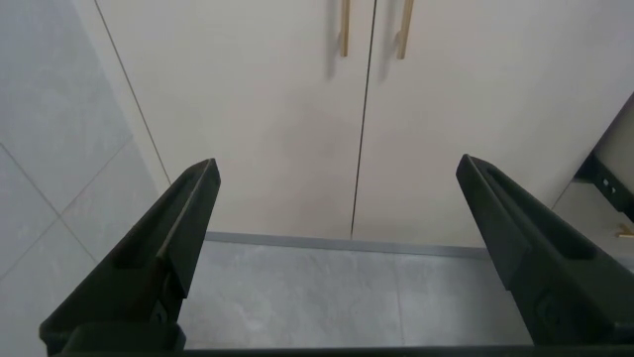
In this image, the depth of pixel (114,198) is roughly 0.582 m.
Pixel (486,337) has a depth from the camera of 0.700 m.
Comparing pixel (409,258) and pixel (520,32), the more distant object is pixel (409,258).
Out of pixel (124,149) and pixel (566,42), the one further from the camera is pixel (124,149).
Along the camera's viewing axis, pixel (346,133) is 0.574 m out.
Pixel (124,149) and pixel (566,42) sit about 0.731 m from each other.
